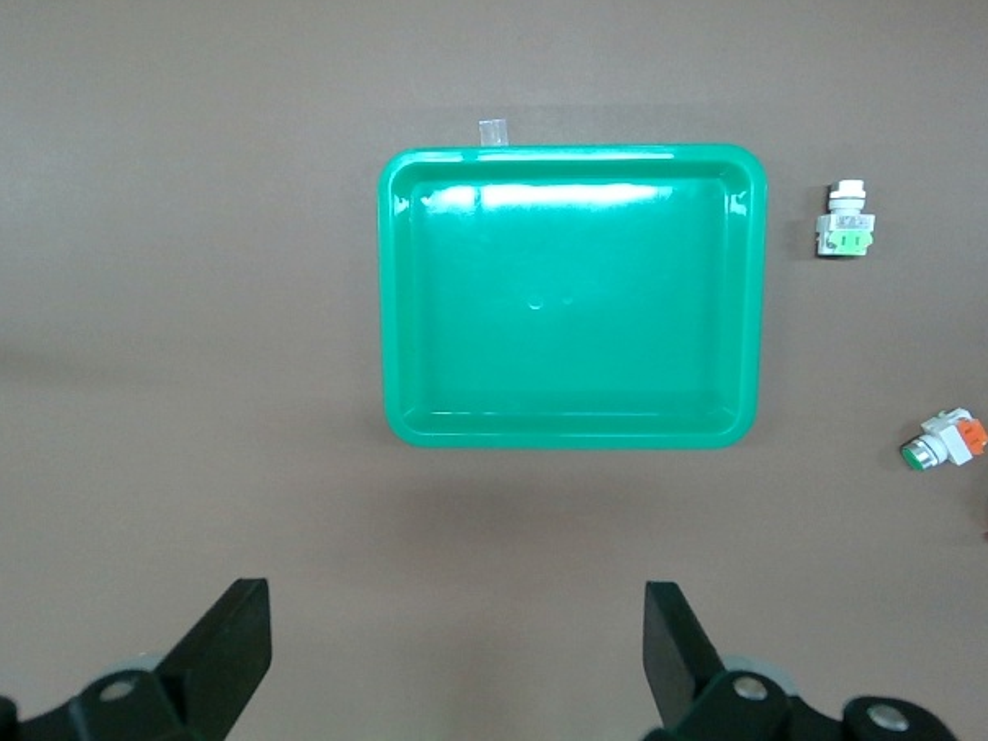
Question: Measure the sideways offset of the green tray at <571, 290> from the jaws. Roughly is fine.
Answer: right: 8 cm

Question: vertical gripper-frame offset to the green tray at <571, 290>? Roughly is fine.
Answer: up: 8 cm

Question: Looking down the gripper's axis, how far ahead of the tips is the green tray at <571, 290>? Roughly is fine.
Answer: 42 cm

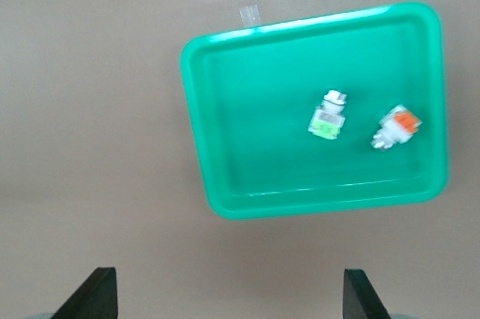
Question: Measure the sideways offset of the green tray at <256, 82> from the jaws. Roughly is fine.
Answer: right: 1 cm

Question: vertical gripper-frame offset to the green tray at <256, 82>? Roughly is fine.
Answer: up: 10 cm

Question: Looking down the gripper's axis, how far ahead of the tips is the green tray at <256, 82>? Roughly is fine.
Answer: 38 cm

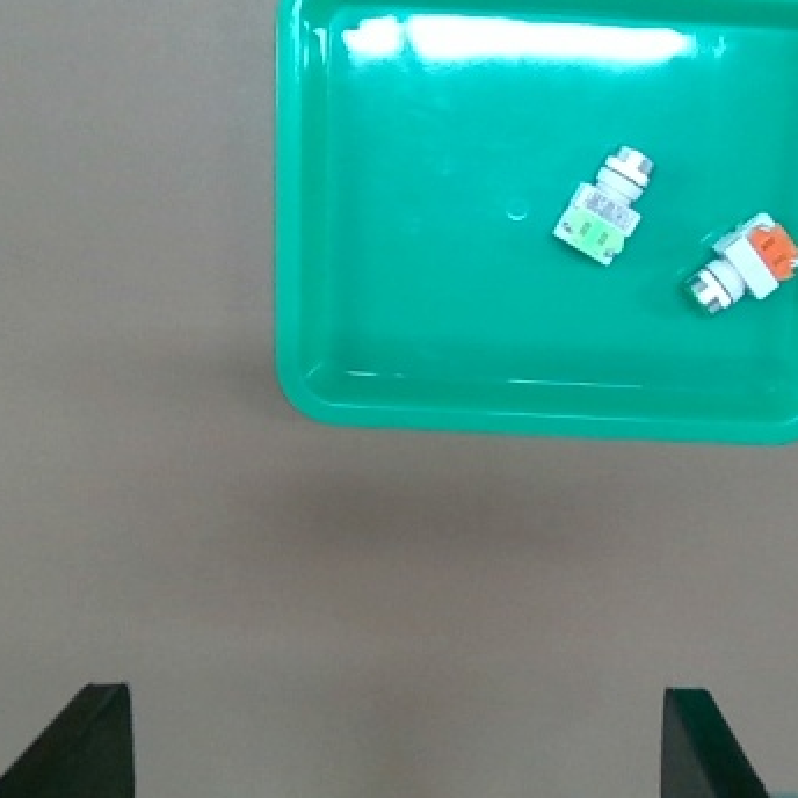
Question: Measure the sideways offset of the green tray at <458, 89> from the jaws. Roughly is fine.
Answer: right: 1 cm

Question: vertical gripper-frame offset to the green tray at <458, 89>? Roughly is fine.
Answer: up: 19 cm

Question: Looking down the gripper's axis, how far ahead of the tips is the green tray at <458, 89>? Roughly is fine.
Answer: 37 cm

